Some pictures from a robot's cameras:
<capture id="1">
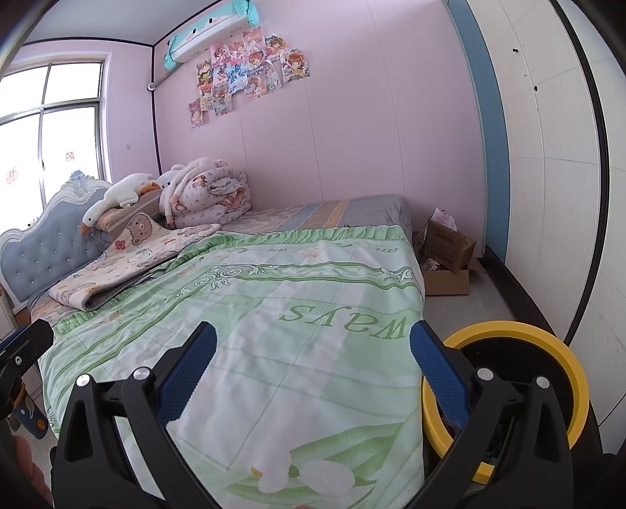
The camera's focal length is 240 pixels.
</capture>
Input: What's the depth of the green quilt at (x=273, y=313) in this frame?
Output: 0.44 m.
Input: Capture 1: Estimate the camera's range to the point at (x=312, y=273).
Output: 0.60 m.
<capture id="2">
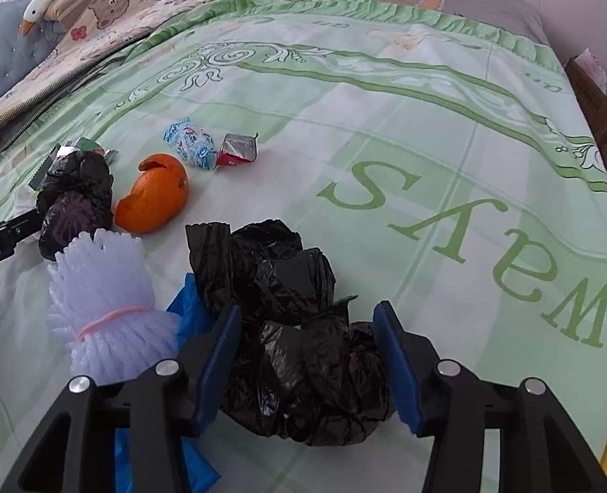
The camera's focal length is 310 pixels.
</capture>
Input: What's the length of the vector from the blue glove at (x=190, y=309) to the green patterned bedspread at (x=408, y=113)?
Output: 0.23 m.
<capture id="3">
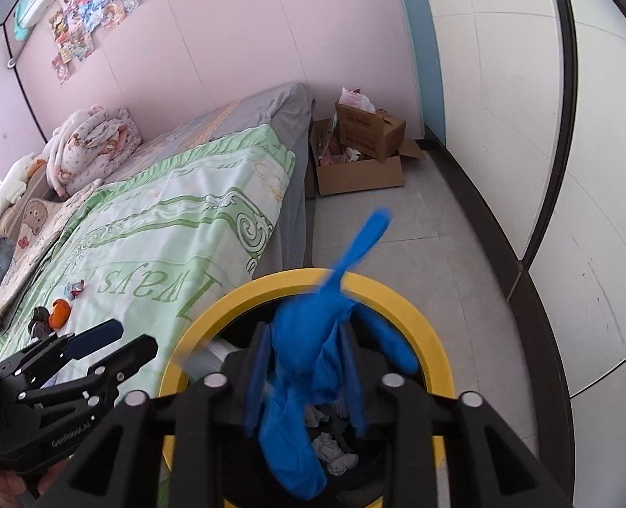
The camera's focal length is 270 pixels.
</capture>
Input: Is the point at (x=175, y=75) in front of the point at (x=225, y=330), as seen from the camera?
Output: No.
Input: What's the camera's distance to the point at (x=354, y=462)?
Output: 0.32 m.
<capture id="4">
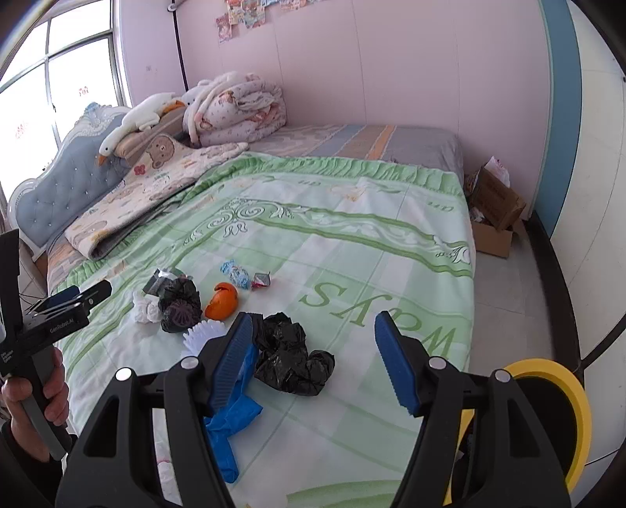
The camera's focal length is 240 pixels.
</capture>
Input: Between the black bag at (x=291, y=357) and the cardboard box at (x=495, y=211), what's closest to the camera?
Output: The black bag.
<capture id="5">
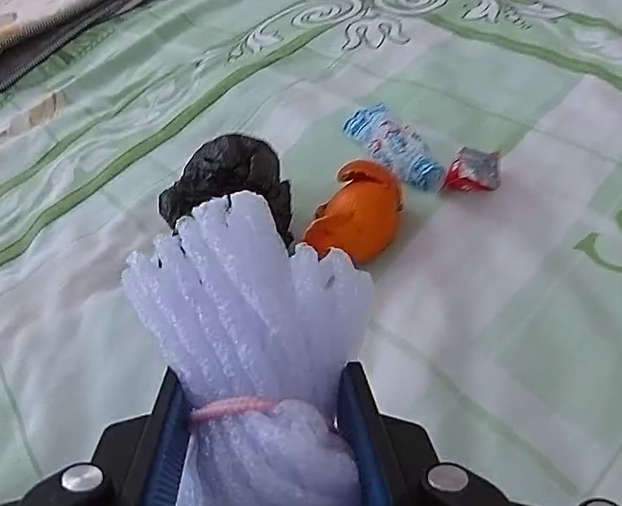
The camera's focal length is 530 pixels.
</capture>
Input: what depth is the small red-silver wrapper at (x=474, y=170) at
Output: 0.27 m.
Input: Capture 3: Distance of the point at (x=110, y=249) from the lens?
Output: 0.46 m.
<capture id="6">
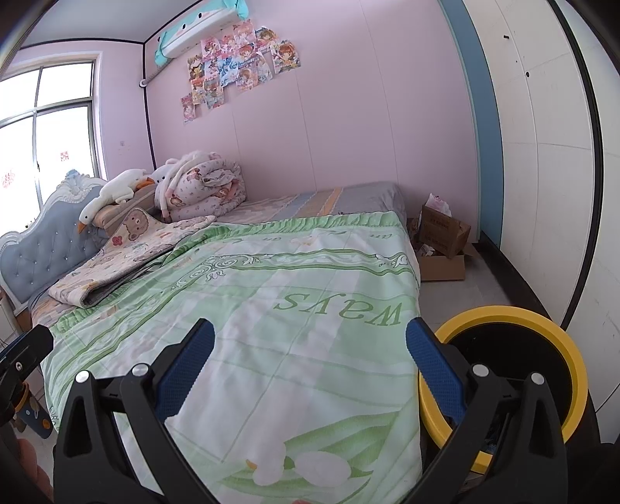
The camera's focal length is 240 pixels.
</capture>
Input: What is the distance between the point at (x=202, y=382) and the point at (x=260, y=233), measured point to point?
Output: 0.71 m.
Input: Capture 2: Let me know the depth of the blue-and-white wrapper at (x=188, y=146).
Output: 0.23 m.
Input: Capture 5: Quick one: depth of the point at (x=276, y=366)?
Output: 0.10 m.
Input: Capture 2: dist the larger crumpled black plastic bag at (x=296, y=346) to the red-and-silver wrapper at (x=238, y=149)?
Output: 0.15 m.
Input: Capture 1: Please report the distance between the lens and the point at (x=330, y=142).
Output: 1.58 m.
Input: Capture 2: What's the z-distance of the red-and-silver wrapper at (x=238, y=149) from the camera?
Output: 0.21 m.
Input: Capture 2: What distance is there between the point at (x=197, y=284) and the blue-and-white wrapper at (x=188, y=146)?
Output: 0.15 m.
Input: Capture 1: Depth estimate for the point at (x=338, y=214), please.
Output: 1.28 m.
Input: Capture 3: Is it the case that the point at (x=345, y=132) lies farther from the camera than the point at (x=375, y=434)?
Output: Yes.
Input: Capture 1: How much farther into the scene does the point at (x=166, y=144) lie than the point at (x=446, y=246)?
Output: 0.73 m.
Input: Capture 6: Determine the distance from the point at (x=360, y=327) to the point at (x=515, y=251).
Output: 1.13 m.
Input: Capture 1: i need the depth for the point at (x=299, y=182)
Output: 1.77 m.
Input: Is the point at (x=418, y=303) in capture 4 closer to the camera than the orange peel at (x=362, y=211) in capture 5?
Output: No.
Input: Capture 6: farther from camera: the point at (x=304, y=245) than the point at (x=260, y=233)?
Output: No.
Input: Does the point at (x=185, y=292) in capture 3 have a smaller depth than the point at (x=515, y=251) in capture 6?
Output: Yes.
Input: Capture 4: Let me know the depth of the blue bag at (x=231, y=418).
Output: 0.18 m.
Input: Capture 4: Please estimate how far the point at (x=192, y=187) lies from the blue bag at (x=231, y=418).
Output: 0.83 m.
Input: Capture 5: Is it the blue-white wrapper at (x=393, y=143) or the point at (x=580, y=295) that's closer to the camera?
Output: The point at (x=580, y=295).
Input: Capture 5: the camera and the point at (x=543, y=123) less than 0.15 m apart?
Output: No.
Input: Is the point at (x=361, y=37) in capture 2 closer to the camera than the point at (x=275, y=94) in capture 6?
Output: Yes.
